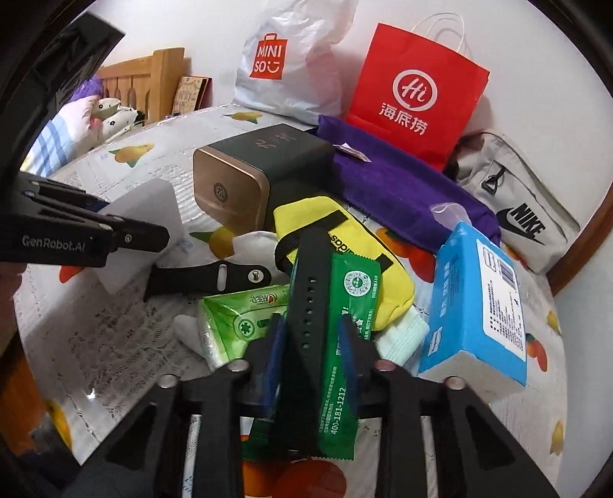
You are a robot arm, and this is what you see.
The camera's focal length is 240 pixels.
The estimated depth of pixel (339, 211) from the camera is 178 mm.
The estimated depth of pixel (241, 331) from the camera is 111 mm.
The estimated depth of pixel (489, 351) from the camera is 113 mm.
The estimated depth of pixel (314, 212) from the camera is 168 mm.
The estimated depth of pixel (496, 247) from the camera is 200 mm.
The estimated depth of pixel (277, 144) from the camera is 193 mm.
